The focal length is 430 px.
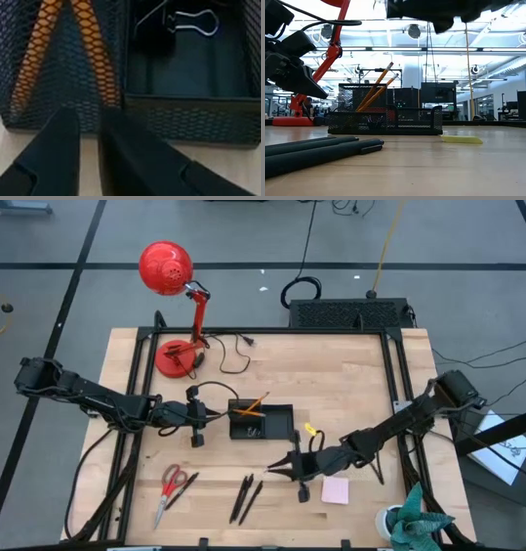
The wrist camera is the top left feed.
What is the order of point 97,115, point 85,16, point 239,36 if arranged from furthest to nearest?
point 239,36 > point 97,115 > point 85,16

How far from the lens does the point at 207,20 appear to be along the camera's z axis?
0.212 m

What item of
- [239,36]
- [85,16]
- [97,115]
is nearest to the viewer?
[85,16]

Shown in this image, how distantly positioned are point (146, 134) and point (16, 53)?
0.070 m

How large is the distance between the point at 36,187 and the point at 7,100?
0.350 feet

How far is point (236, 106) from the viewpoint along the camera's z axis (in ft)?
0.537

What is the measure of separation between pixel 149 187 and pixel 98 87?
3.53 inches

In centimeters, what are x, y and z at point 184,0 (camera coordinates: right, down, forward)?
(2.6, -4.8, 21.4)

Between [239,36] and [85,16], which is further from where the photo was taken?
[239,36]

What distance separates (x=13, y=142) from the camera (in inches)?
7.34

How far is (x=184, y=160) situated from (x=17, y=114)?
112mm

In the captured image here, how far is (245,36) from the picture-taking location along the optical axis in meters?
0.202

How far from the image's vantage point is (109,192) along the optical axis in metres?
0.097

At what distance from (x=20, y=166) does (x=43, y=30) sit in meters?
0.069

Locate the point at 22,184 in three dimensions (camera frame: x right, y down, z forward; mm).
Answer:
(-17, 13, 67)

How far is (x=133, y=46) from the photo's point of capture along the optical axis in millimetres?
204

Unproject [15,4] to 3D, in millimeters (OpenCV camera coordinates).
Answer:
(-34, -28, 124)

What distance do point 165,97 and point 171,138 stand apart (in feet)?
0.091

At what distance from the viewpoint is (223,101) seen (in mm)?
163

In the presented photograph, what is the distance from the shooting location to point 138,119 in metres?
0.175

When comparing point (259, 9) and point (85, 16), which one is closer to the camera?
point (85, 16)

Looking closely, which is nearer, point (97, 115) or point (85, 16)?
point (85, 16)

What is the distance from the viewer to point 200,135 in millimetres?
182
